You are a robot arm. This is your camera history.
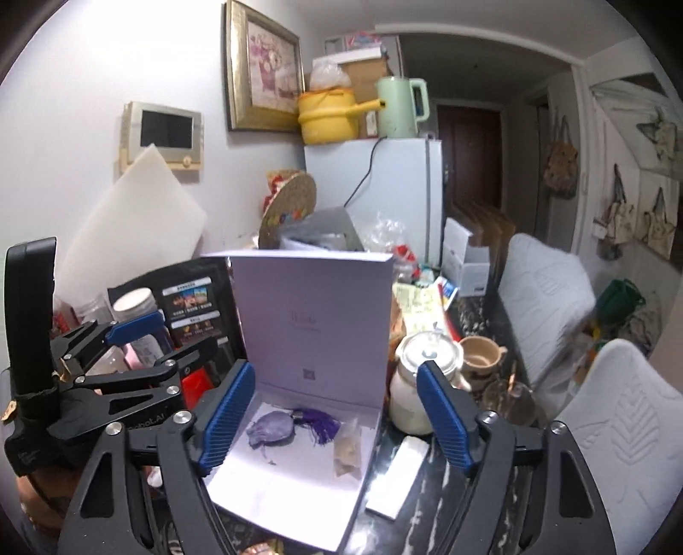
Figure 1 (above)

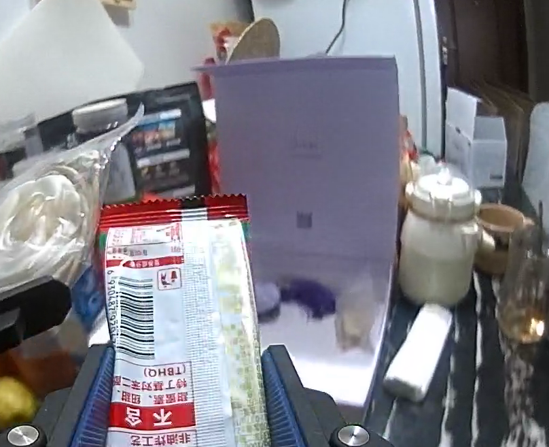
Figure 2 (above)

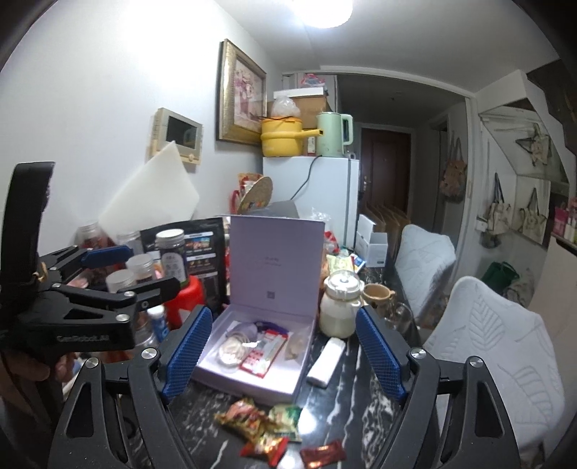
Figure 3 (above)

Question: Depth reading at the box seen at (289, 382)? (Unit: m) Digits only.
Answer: 0.381

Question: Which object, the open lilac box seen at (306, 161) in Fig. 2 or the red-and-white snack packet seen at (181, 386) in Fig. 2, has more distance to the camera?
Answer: open lilac box

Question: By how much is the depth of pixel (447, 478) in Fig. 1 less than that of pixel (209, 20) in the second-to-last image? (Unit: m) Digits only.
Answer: 0.734

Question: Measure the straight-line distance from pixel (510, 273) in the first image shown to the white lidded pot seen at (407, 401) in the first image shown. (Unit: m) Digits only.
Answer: 0.595

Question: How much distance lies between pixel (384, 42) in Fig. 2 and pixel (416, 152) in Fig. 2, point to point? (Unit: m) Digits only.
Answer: 0.347

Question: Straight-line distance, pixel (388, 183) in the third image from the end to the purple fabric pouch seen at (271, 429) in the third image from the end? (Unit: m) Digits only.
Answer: 0.844

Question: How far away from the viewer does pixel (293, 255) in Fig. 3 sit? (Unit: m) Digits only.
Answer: 0.488

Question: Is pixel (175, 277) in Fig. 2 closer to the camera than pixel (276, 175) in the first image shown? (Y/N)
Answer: Y

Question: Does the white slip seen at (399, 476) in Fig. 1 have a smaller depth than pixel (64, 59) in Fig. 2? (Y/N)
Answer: Y

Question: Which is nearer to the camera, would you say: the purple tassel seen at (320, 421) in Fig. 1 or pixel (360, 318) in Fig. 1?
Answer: pixel (360, 318) in Fig. 1

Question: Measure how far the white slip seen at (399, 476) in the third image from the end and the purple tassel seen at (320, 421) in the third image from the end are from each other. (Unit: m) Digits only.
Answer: 0.159

